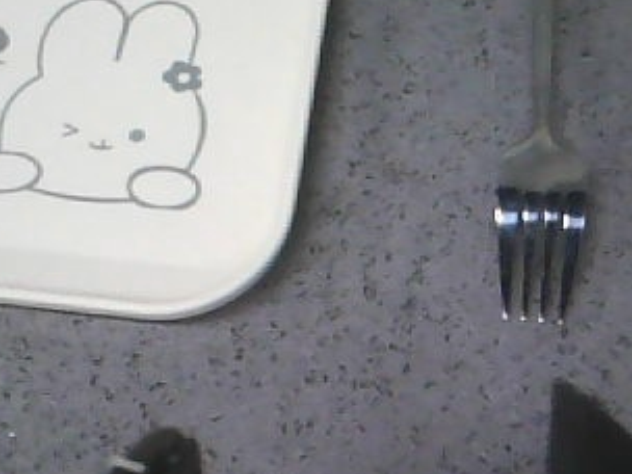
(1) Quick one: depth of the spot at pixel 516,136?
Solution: 29.5 centimetres
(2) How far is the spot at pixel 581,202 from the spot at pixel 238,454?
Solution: 11.3 centimetres
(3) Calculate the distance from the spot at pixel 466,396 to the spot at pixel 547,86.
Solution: 9.8 centimetres
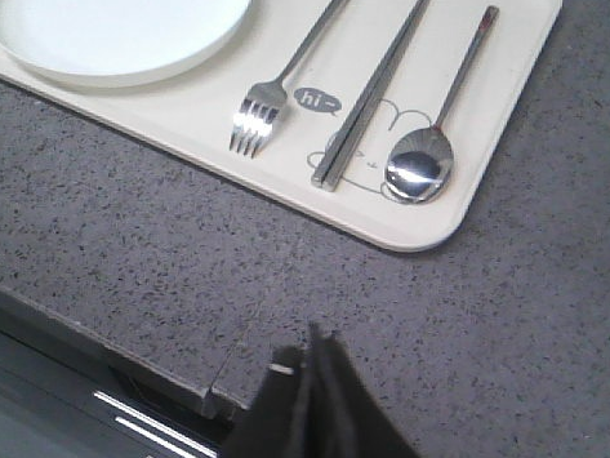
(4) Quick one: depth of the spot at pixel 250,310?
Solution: 32.9 centimetres
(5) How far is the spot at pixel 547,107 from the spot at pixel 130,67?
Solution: 26.8 centimetres
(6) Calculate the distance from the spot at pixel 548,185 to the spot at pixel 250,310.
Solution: 18.9 centimetres
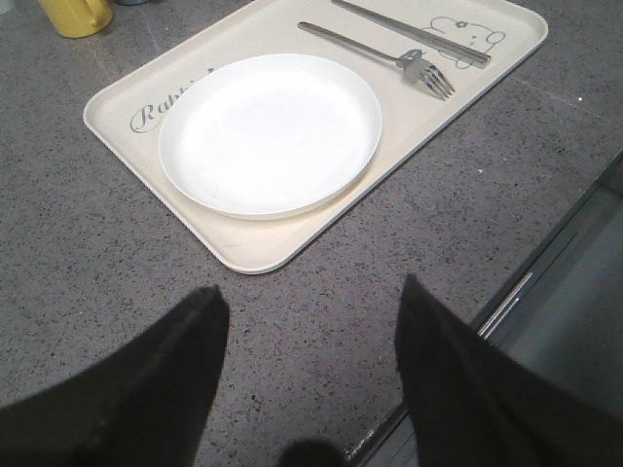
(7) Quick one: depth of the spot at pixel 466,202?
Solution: 35.3 centimetres
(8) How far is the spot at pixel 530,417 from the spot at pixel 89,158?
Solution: 42.7 centimetres
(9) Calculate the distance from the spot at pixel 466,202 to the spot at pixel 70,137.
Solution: 35.2 centimetres
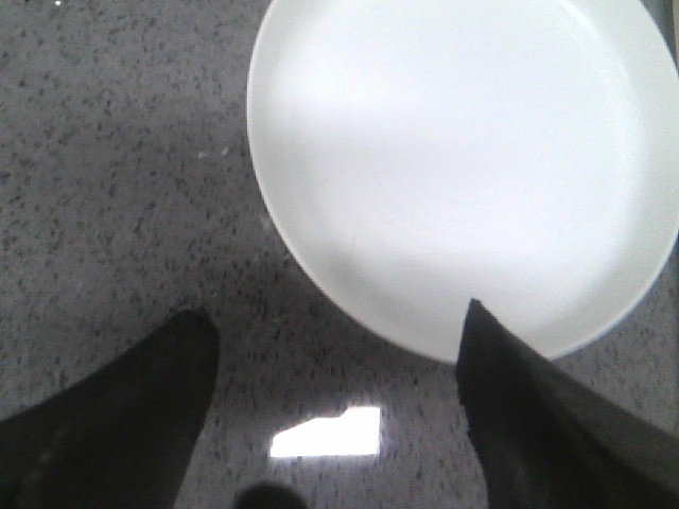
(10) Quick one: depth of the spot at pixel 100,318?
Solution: 19.4 centimetres
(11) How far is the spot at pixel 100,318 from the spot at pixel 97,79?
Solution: 9.5 centimetres
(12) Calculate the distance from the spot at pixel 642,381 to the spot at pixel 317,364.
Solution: 14.0 centimetres
